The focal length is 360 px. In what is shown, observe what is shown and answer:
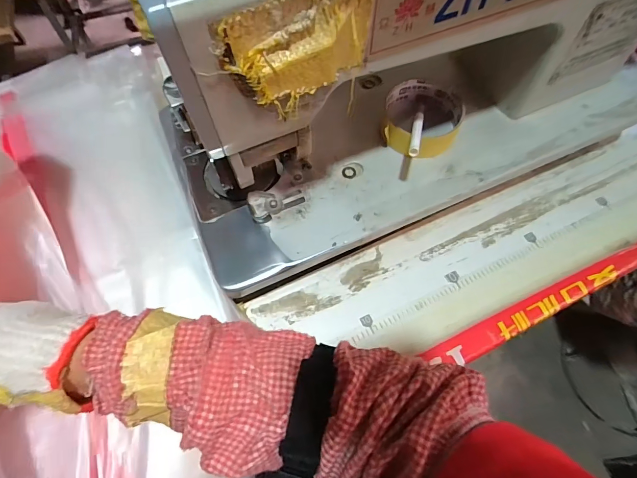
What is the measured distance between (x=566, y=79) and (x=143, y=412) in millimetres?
471

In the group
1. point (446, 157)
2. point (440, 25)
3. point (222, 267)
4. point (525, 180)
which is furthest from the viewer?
point (525, 180)

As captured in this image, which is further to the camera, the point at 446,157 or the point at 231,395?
the point at 446,157

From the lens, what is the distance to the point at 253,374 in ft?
0.71

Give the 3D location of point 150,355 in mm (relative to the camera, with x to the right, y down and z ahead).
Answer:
(-101, 70, 220)

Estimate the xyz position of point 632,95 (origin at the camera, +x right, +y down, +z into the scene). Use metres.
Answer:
(0.354, -0.162, 0.411)

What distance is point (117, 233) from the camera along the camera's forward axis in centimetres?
35.2

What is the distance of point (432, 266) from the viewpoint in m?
0.38

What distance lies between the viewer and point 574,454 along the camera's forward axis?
3.309ft

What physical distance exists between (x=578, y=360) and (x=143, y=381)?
1214mm

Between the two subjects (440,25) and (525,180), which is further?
(525,180)

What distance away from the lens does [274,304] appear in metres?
0.36

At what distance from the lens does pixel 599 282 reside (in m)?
0.36

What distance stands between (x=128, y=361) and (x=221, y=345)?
5.4 centimetres

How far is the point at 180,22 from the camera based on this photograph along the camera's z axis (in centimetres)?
17.6

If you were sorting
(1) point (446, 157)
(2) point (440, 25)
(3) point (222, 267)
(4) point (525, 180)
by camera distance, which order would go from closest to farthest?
(2) point (440, 25)
(3) point (222, 267)
(1) point (446, 157)
(4) point (525, 180)

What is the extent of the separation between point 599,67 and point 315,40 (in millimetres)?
357

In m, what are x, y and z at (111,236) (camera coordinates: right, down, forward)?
(-0.199, -0.002, 0.350)

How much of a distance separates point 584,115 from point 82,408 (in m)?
0.53

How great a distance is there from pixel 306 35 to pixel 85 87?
34.9cm

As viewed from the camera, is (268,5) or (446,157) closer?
(268,5)

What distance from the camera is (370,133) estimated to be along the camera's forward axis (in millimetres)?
388

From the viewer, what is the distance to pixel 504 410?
1181 millimetres
